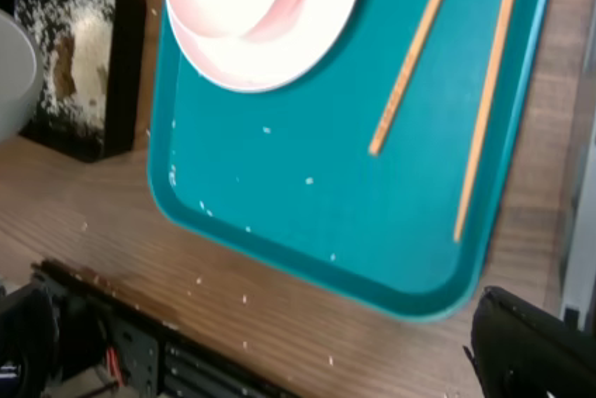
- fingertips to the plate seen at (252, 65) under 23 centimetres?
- nope
